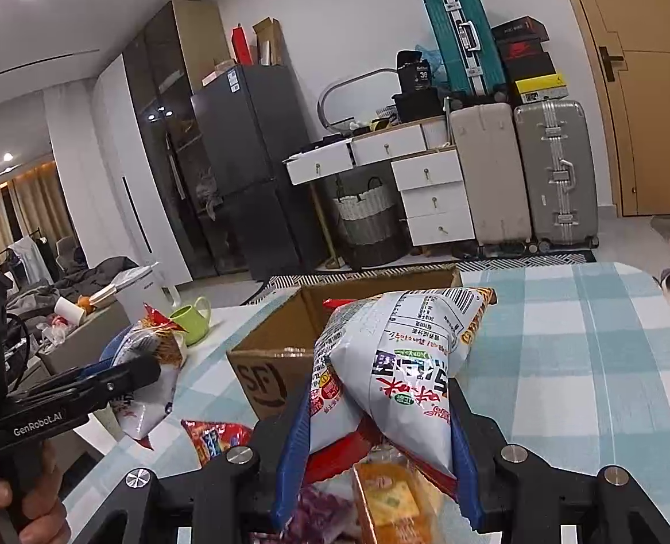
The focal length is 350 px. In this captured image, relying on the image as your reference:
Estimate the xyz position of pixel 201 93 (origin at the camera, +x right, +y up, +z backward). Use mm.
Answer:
(-1222, 1598, -2697)

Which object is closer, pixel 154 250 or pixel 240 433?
pixel 240 433

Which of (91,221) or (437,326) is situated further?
(91,221)

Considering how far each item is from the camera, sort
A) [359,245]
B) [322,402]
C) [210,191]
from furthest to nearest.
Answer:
[210,191] > [359,245] > [322,402]

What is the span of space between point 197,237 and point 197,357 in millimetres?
3000

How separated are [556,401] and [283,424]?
12.32 inches

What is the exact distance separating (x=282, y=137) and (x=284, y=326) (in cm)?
257.9

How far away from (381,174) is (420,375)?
8.270ft

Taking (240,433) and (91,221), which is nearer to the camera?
(240,433)

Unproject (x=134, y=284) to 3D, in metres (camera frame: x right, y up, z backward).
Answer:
(-0.672, -0.027, -1.038)

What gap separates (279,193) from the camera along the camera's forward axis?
8.471 ft

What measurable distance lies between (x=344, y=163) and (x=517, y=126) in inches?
42.39

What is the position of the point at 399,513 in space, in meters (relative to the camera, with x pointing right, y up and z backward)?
(0.039, -0.159, -0.190)

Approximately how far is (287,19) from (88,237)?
10.589 feet

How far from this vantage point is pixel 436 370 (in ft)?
0.341

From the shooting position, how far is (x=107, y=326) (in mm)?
1265

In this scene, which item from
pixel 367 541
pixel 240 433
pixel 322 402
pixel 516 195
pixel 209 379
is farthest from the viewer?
pixel 516 195

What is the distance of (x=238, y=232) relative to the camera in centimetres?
300.0

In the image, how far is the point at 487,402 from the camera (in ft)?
1.053

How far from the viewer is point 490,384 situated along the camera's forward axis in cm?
34.3

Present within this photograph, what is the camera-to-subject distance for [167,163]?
349.4 cm

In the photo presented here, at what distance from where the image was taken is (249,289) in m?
2.870

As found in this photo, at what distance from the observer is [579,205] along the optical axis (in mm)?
1470
